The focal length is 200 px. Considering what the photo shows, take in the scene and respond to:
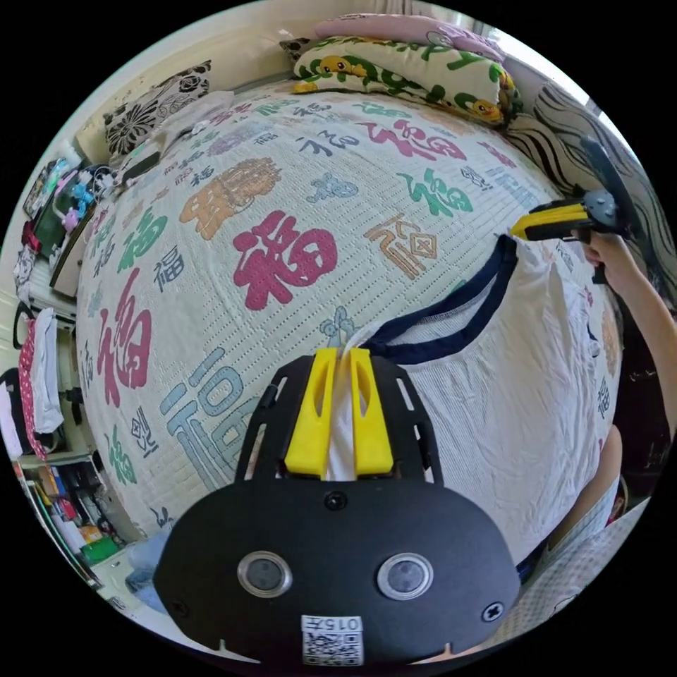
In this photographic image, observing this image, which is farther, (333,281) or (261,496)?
(333,281)

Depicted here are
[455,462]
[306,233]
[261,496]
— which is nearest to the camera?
[261,496]

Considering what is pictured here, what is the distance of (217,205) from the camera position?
216 mm

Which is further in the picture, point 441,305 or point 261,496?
point 441,305

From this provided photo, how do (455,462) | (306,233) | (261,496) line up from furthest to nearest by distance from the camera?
(306,233) → (455,462) → (261,496)

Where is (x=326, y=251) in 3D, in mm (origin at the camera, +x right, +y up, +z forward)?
(-17, 99, 195)

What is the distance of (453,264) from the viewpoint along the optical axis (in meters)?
0.190

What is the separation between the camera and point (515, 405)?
0.163m

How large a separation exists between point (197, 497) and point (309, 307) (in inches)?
10.06

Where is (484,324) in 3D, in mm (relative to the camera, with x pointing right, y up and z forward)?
(151, 22, 178)

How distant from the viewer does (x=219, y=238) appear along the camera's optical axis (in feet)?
0.669

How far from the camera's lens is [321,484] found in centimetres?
5.0

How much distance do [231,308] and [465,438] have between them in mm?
272

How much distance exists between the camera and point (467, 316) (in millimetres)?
180

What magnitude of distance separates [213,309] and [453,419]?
0.271 m

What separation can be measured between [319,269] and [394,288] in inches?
3.07

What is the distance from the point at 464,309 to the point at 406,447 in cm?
17.3

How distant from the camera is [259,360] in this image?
0.586 ft

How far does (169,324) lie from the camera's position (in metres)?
0.187

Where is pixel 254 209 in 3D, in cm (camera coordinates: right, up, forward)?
(-11.6, 17.9, 20.9)

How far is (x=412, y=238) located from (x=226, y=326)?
0.731 ft

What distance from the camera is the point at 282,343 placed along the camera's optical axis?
18.1cm

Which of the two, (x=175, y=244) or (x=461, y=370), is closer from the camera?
(x=461, y=370)
